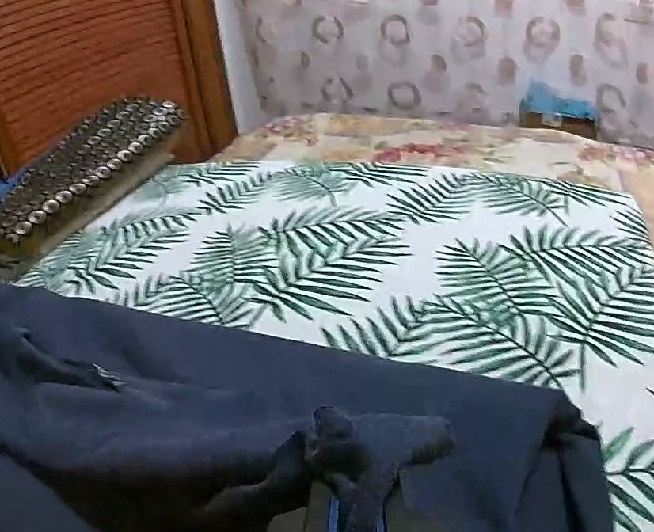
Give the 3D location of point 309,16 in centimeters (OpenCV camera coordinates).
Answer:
(-9.5, -117.2, 208.3)

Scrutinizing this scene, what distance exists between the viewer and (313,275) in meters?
0.360

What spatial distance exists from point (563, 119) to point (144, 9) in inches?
58.96

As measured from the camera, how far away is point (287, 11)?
2.104 m

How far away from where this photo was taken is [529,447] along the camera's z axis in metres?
0.177

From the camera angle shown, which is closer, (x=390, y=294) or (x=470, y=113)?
(x=390, y=294)

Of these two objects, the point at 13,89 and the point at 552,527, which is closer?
the point at 552,527

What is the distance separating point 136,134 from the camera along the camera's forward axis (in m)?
0.573

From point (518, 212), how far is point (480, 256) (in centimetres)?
8.3

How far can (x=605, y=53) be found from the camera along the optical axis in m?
1.645

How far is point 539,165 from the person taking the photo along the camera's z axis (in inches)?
45.44

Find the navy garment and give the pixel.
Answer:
(219, 413)

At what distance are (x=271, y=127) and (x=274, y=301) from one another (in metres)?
1.346

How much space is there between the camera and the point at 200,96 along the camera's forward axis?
1.474m

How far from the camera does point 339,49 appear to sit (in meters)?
2.119

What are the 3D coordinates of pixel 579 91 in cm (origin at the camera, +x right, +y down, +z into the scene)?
(102.5, -77.4, 177.5)

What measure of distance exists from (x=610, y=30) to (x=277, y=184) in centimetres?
182.5

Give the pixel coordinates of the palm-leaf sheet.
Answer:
[362, 255]
